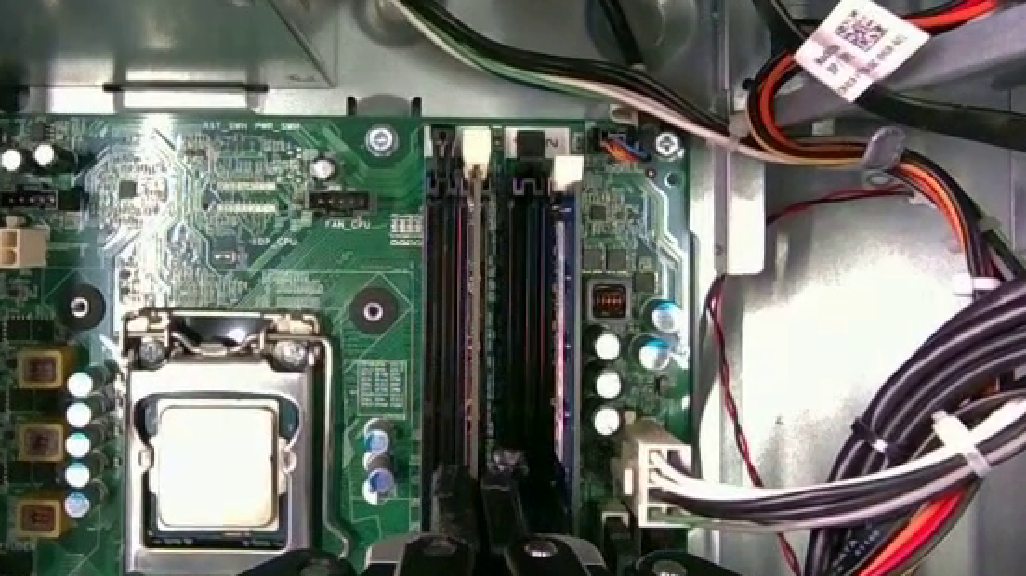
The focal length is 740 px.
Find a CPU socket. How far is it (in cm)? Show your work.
Position in the image: (222, 385)
Edges: (127, 445), (328, 445)
Apparent size = 328 - 127 = 201 px
Real size ~ 4.9 cm
Distance from the camera = focal length * real size / apparent size = 740 * 4.9 / 201 = 18.0 cm
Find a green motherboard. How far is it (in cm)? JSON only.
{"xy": [157, 350], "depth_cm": 18.4}
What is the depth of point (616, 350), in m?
0.176
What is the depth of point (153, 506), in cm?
18.2
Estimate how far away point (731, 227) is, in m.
0.193
